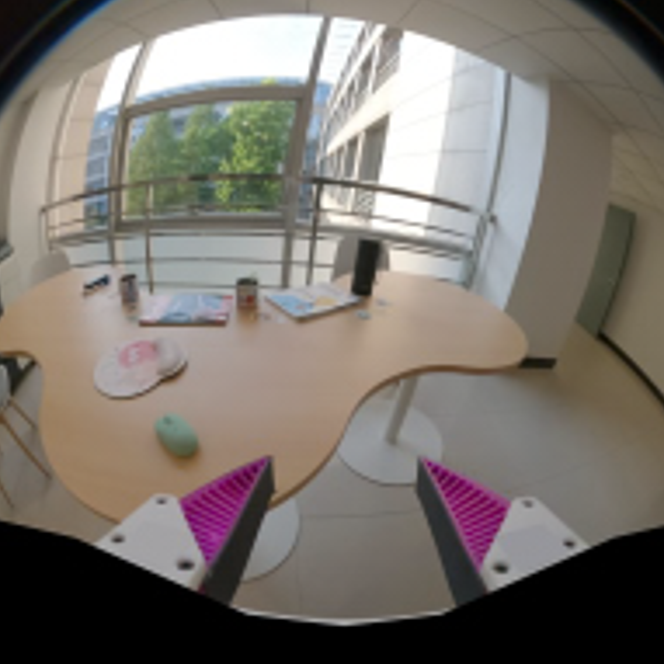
Prompt: What distance separates the table @ (286,373) from the camera, in cm?
Response: 66.1

Prompt: quick q: the mouse @ (179,432) under 90 centimetres from the cam? Return a boolean.
Response: True

Prompt: The spot at (154,446) — depth, in cm?
Response: 42.8

Prompt: What is the true 3D distance from the table @ (286,373) to the spot at (106,255), in cm?
Response: 245.5

Prompt: The spot at (192,272) is how far from the camera, in cm?
Response: 224.0

Prompt: Out of the spot at (359,248) and the spot at (349,464), which is closer in?
Response: spot at (359,248)

Prompt: Guess how far the spot at (165,467) is from the lens. Answer in cm.
Response: 39.8

